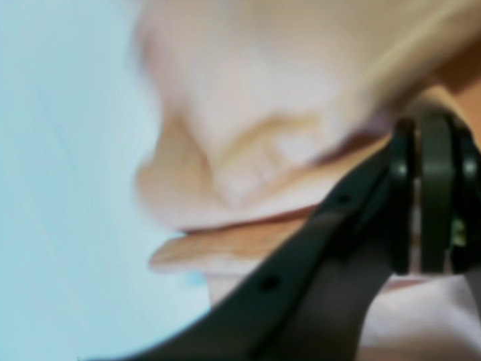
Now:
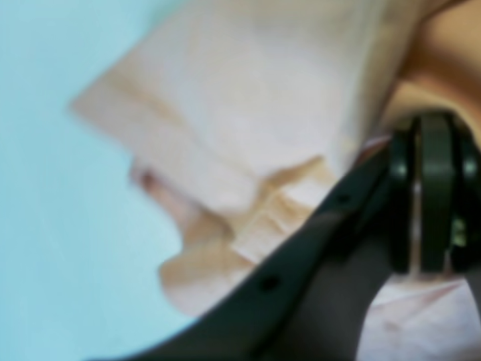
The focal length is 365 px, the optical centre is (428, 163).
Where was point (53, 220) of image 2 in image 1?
[15, 240]
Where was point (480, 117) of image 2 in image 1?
hidden
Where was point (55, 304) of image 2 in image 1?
[14, 325]
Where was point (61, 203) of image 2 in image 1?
[23, 224]
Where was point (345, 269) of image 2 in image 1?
on the gripper
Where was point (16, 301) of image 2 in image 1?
out of view
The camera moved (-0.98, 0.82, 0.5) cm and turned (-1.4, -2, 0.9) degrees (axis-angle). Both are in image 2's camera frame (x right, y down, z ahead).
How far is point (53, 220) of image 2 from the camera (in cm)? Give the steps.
Match in image 1: (15, 240)
Lens distortion: too large to triangulate
Estimated depth ~ 17.0 cm
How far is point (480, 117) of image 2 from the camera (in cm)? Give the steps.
Match in image 1: hidden, so can't triangulate
Estimated depth ~ 12.5 cm
